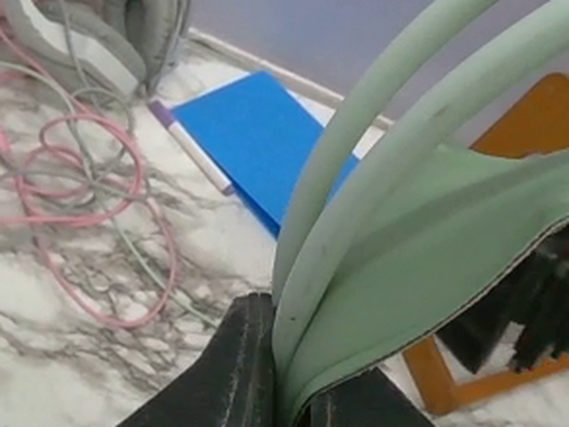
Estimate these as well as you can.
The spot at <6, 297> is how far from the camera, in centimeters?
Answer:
Looks like 61.2 cm.
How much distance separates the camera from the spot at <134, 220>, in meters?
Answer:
Around 0.707 m.
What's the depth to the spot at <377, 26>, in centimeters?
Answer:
Estimated at 85.7 cm.
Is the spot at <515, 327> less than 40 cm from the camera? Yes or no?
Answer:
No
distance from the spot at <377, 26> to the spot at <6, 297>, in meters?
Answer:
0.493 m or so.
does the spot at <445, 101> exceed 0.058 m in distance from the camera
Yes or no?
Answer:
Yes
